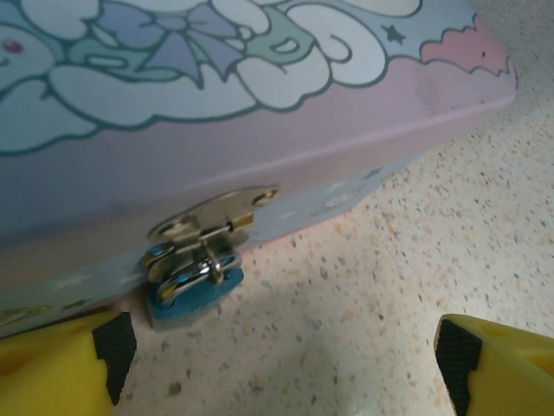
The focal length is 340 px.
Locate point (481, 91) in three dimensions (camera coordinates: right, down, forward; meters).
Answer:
(0.045, -0.025, 0.073)

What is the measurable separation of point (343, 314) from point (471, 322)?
4.8 cm

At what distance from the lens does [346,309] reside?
124 mm

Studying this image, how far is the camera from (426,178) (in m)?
0.168

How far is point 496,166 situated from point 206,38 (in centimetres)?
19.6

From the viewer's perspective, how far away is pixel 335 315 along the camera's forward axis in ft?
0.398

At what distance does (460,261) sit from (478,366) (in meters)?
0.088

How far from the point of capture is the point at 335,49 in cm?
6.2

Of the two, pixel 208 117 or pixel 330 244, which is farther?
pixel 330 244

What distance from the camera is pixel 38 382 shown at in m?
0.061

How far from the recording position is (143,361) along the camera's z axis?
96 mm

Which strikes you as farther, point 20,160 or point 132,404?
point 132,404

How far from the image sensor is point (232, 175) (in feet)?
0.155

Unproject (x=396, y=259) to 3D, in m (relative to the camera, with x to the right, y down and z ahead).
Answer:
(0.050, 0.022, 0.141)

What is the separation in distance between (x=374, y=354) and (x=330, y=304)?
0.077 ft

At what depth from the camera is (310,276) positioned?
4.90 inches

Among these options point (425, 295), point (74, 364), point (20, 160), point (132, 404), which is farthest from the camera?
point (425, 295)
